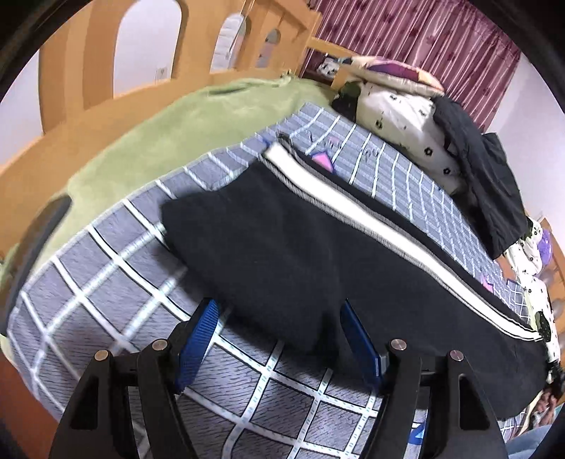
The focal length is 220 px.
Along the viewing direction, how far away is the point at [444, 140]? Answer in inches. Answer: 17.3 in
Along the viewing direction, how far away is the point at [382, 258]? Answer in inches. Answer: 8.0 in
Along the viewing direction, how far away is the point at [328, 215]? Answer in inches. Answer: 8.6 in
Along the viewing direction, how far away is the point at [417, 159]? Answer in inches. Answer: 20.3 in
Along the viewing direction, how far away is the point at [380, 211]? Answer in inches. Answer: 10.2 in
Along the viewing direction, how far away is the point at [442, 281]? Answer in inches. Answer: 9.0 in
